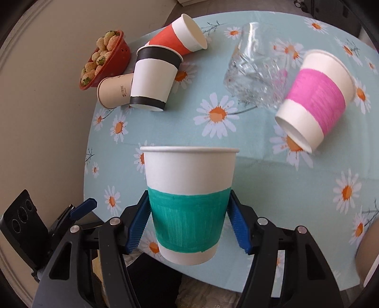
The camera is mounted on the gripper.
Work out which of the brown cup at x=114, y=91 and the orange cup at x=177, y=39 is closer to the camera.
the orange cup
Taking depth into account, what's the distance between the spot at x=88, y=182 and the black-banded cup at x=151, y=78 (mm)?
roughly 330 millimeters
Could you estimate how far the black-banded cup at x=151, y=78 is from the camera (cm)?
17.5 centimeters, roughly.
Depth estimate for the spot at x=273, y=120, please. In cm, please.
Depth: 14.9 centimeters.
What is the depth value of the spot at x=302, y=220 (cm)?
I'd say 12.1 centimeters.
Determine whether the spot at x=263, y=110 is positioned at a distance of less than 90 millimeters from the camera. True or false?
false
